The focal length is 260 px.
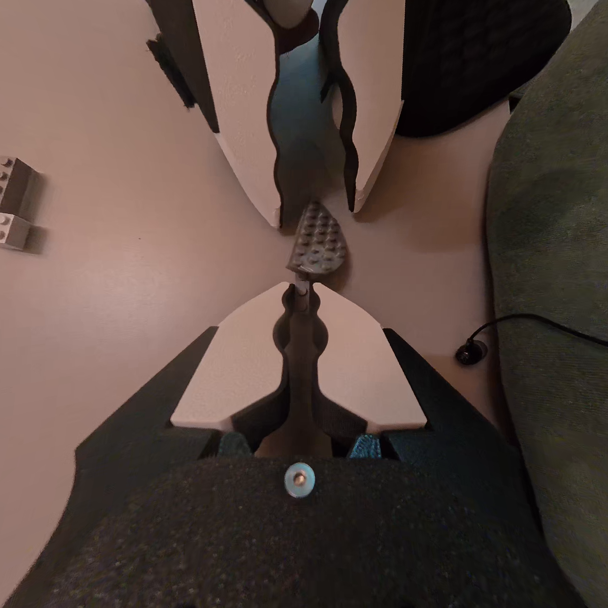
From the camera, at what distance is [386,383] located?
0.243 feet

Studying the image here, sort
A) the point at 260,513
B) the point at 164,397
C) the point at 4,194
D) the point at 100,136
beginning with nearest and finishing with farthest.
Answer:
1. the point at 260,513
2. the point at 164,397
3. the point at 4,194
4. the point at 100,136

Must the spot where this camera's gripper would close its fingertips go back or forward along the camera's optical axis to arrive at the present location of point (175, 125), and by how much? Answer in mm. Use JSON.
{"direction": "forward", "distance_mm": 19}

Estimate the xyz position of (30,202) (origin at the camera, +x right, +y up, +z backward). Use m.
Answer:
(-0.158, 0.058, -0.147)

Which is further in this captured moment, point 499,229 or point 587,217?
point 499,229

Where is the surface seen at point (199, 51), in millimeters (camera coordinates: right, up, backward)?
(-37, 91, -92)

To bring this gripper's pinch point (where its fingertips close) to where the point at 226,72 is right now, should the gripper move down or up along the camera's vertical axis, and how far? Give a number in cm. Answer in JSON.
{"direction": "up", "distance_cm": 7.8}

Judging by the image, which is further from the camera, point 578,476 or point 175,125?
point 175,125

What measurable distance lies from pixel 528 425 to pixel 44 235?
0.926 feet

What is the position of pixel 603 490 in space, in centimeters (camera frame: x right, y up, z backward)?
(11.8, -7.3, -10.1)

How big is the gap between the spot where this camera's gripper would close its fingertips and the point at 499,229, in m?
0.13

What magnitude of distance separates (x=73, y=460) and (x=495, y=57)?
34.9cm

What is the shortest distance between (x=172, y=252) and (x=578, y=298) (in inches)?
7.97

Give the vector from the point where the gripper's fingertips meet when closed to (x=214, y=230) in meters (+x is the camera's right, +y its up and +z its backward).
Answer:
(-0.054, 0.036, -0.013)

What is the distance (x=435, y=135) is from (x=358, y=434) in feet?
0.68

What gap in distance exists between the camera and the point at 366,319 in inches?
3.92

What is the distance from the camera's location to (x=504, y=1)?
0.580ft

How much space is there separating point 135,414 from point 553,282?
17.3 centimetres

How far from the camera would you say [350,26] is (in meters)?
0.10

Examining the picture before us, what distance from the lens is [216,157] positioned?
0.16 meters

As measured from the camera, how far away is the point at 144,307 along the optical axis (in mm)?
146

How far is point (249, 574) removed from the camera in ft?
0.12

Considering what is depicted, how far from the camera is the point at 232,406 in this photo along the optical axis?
2.60 inches

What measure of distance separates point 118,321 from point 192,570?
0.460 feet

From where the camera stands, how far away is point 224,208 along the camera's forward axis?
15.9 centimetres

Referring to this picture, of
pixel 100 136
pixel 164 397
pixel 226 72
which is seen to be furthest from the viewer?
pixel 100 136
